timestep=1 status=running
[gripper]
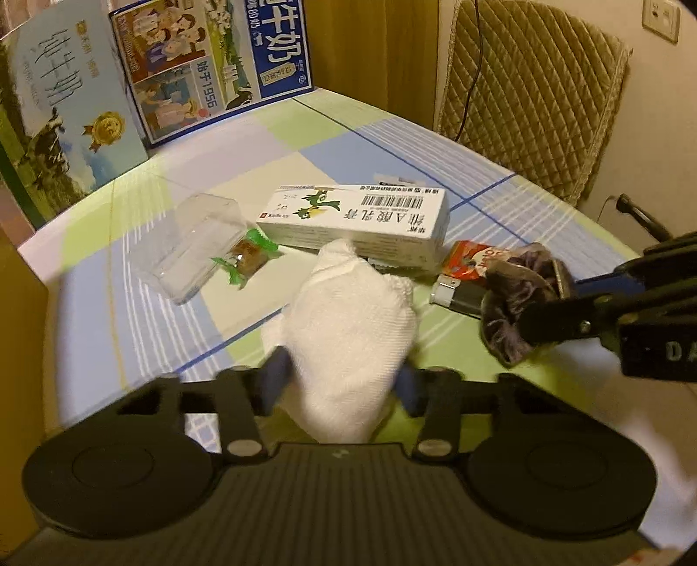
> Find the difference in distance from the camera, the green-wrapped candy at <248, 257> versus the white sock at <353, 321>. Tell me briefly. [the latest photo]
I'd say 84 mm.
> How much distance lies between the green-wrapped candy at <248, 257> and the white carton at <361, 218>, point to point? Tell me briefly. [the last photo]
Around 85 mm, point to point.
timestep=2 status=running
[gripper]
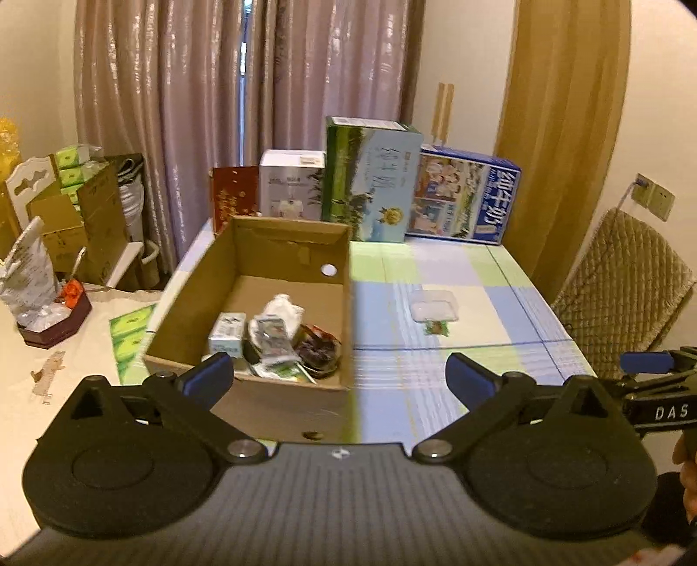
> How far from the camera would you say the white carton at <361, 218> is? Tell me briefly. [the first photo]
Its depth is about 185 mm.
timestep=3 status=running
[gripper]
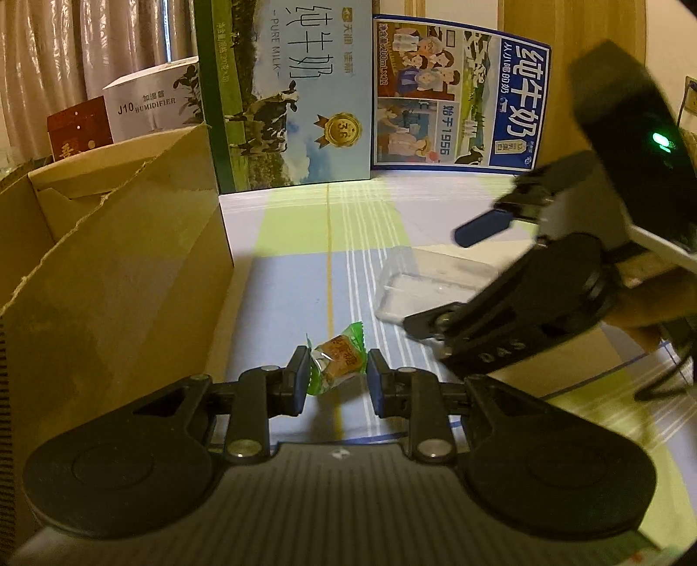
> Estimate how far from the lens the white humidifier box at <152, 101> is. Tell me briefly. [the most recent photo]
300 mm or so.
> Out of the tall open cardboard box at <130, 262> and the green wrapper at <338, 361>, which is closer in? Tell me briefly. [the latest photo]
Pretty sure it's the tall open cardboard box.
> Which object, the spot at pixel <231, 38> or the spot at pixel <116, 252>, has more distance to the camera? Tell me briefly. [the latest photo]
It's the spot at pixel <231, 38>.
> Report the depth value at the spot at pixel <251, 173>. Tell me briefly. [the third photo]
Estimated at 389 mm.
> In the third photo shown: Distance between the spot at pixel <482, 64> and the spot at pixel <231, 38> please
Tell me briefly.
I'd say 331 mm.
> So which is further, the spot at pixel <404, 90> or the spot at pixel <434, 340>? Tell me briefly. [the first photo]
The spot at pixel <404, 90> is more distant.
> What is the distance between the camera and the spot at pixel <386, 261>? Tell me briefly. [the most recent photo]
It's about 283 mm away.
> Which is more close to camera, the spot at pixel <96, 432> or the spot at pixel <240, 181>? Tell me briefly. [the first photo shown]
The spot at pixel <96, 432> is nearer.
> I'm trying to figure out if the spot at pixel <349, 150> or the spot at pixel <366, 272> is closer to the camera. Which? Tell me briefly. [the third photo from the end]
The spot at pixel <366, 272> is closer.
